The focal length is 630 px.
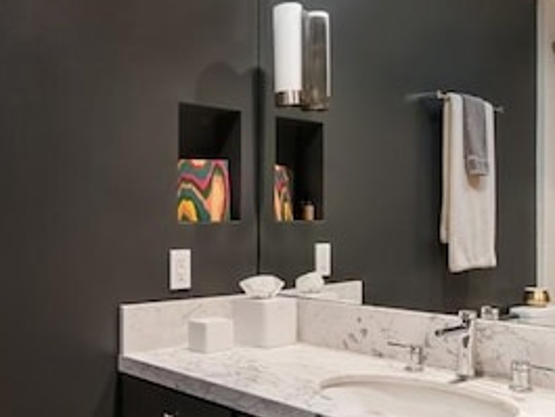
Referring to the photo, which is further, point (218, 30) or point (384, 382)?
point (218, 30)

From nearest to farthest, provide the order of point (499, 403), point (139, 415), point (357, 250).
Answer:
point (499, 403) → point (139, 415) → point (357, 250)

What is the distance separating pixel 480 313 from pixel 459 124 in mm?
515

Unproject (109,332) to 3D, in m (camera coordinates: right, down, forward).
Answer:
(-0.50, 0.36, 1.79)

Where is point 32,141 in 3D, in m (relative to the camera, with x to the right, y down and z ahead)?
(-0.66, -0.18, 1.63)

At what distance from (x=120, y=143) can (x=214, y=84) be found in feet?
1.44

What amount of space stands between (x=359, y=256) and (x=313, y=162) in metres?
0.39

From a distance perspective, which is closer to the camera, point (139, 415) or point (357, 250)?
point (139, 415)

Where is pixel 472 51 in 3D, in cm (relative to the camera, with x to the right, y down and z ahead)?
(50, -42, 183)

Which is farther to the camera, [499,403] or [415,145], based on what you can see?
[415,145]

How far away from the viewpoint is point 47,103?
5.48 ft

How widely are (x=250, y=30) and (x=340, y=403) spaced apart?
54.4 inches

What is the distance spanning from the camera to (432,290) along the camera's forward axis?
1.85m

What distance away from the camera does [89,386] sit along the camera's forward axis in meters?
1.74

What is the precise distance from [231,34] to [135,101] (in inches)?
19.1

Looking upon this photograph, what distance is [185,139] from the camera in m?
2.14

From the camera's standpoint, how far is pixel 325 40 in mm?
2159

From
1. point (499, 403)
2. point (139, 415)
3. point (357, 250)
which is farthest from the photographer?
point (357, 250)

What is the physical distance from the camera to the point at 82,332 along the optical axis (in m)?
1.73

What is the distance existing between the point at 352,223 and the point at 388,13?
0.67 metres

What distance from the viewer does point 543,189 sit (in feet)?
5.44

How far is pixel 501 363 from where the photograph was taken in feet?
5.43

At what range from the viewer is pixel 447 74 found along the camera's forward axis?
1890mm
